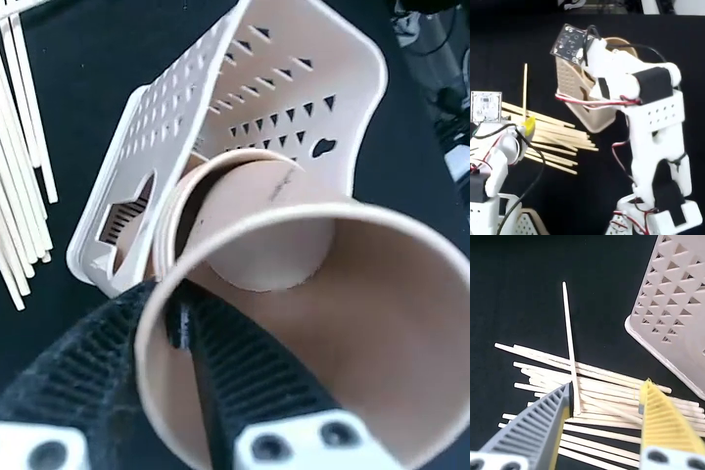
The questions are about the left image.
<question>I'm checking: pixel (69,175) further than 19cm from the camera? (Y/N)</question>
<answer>Y</answer>
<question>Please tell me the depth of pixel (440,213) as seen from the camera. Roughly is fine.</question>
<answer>About 43cm.</answer>
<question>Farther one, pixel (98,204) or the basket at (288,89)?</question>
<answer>Pixel (98,204) sits farther back.</answer>
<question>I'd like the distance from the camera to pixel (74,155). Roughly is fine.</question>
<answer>The camera is 29cm from pixel (74,155).</answer>
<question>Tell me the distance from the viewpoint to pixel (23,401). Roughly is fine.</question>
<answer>Around 8cm.</answer>
